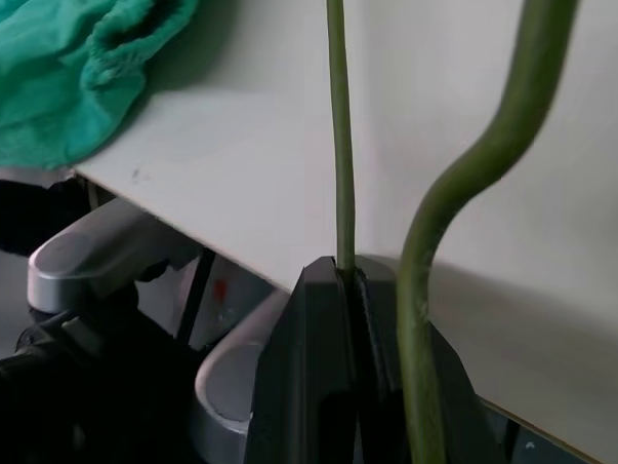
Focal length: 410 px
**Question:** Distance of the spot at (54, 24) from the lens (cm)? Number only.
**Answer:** 14.3

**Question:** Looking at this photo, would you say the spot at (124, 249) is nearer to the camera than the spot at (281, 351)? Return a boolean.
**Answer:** false

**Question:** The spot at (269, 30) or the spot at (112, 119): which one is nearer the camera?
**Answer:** spot at (269, 30)

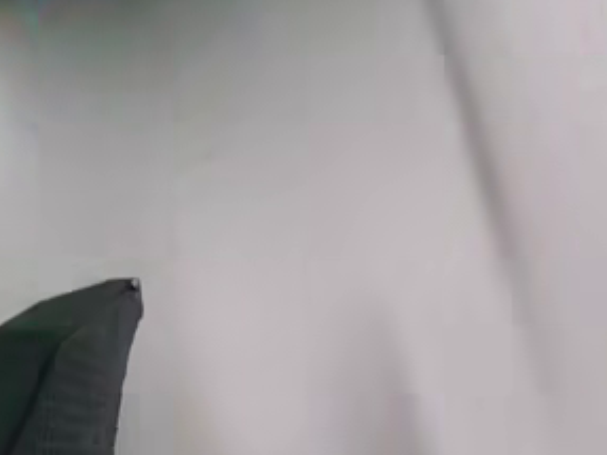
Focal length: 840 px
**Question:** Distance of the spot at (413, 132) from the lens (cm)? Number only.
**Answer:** 18.9

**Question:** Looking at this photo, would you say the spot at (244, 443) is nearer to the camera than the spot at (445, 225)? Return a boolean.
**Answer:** true

